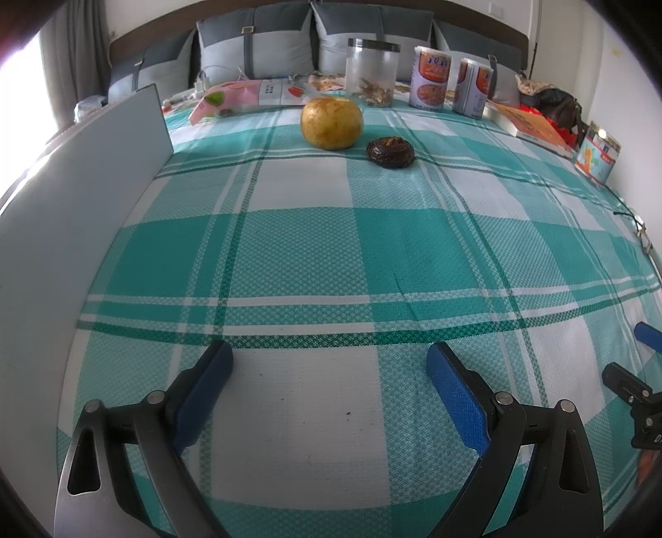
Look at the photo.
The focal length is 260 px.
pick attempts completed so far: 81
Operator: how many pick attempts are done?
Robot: 81 pick attempts
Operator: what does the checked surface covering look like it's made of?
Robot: woven fabric
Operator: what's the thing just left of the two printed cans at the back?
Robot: a clear jar with a dark lid
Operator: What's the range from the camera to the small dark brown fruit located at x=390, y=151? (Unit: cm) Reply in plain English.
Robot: The small dark brown fruit located at x=390, y=151 sits about 20.2 centimeters away.
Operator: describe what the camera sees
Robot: A gripper's two open jaws with blue pads reach over a teal and white checked cloth, with a round yellow fruit, a dark wrinkled item, jars and cans further back and grey and white cushions behind them.
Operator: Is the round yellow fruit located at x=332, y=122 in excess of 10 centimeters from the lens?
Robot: yep
